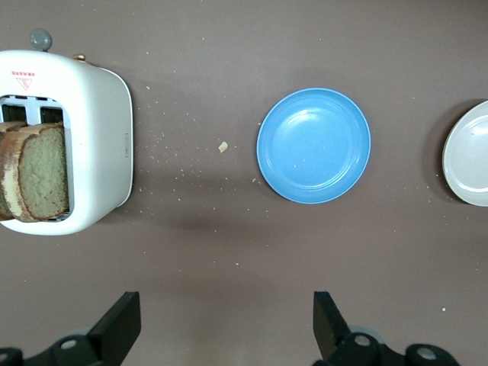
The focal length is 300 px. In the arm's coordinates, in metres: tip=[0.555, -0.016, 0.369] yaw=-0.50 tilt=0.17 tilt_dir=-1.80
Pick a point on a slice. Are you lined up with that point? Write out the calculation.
Slice: pixel (33, 152)
Going straight down, the gripper lands at: (230, 169)
Offset right in the image: about -0.204 m
Offset up in the image: about 0.063 m
Image right, in the arm's axes = (cos(yaw), sin(yaw)) = (cos(-0.50), sin(-0.50)) = (0.878, -0.479)
Image up, in the arm's axes = (-sin(yaw), cos(yaw)) = (0.479, 0.878)
Move = offset right * image right + offset up * image up = -0.204 * (0.878, -0.479) + 0.063 * (0.479, 0.878) = (-0.149, 0.153) m
Target = tip + move = (0.555, -0.016) + (-0.149, 0.153) = (0.406, 0.137) m
Distance to move = sqrt((-0.149)^2 + 0.153^2) = 0.214 m
Lined up (within 0.02 m)? 0.214 >= 0.02, so no
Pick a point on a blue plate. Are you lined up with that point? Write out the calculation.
Blue plate: pixel (314, 139)
Going straight down, the gripper lands at: (230, 169)
Offset right in the image: about 0.148 m
Offset up in the image: about 0.050 m
Image right, in the arm's axes = (cos(yaw), sin(yaw)) = (cos(-0.50), sin(-0.50)) = (0.878, -0.479)
Image up, in the arm's axes = (-sin(yaw), cos(yaw)) = (0.479, 0.878)
Move = offset right * image right + offset up * image up = 0.148 * (0.878, -0.479) + 0.050 * (0.479, 0.878) = (0.154, -0.027) m
Target = tip + move = (0.555, -0.016) + (0.154, -0.027) = (0.709, -0.043) m
Distance to move = sqrt(0.154^2 + (-0.027)^2) = 0.156 m
Lined up (within 0.02 m)? 0.156 >= 0.02, so no
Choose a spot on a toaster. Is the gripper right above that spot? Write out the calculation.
Toaster: pixel (46, 87)
Going straight down, the gripper lands at: (230, 169)
Offset right in the image: about -0.203 m
Offset up in the image: about 0.132 m
Image right, in the arm's axes = (cos(yaw), sin(yaw)) = (cos(-0.50), sin(-0.50)) = (0.878, -0.479)
Image up, in the arm's axes = (-sin(yaw), cos(yaw)) = (0.479, 0.878)
Move = offset right * image right + offset up * image up = -0.203 * (0.878, -0.479) + 0.132 * (0.479, 0.878) = (-0.115, 0.213) m
Target = tip + move = (0.555, -0.016) + (-0.115, 0.213) = (0.440, 0.197) m
Distance to move = sqrt((-0.115)^2 + 0.213^2) = 0.242 m
Lined up (within 0.02 m)? 0.242 >= 0.02, so no
